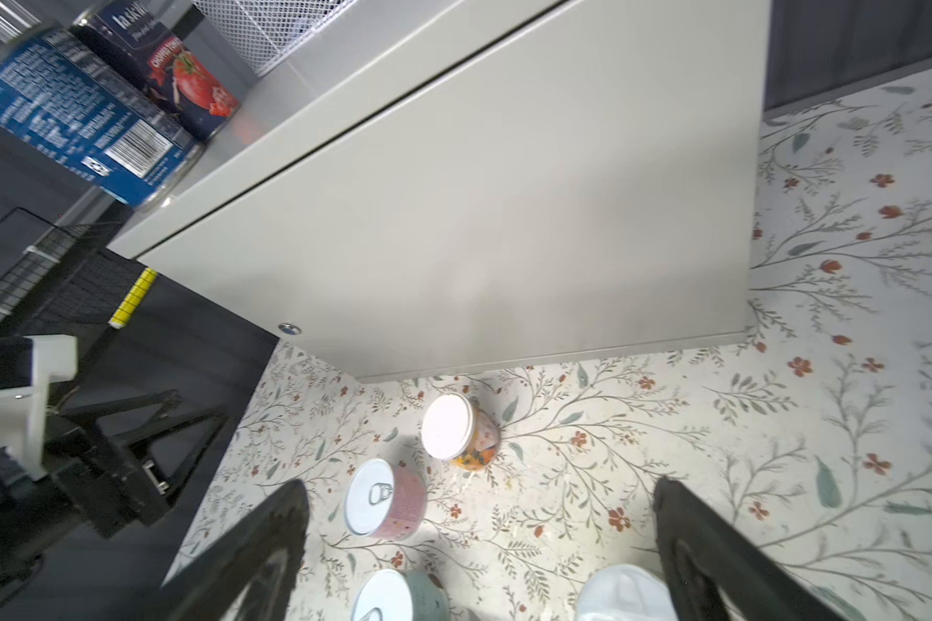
What planar move lines the claw up with the silver-lidded can near (x=71, y=107), no forward motion?
Answer:
304 mm to the left, then 89 mm up
How far the fingers are from the white-lidded can near (x=399, y=596)?
Answer:
Approx. 322 mm
How much space is there between your fingertips and the pink-labelled can near (x=384, y=497)?
Answer:
Approx. 349 mm
How far to go forward till I'm level with the silver-lidded can near (x=71, y=107)?
Answer:
Approx. 235 mm
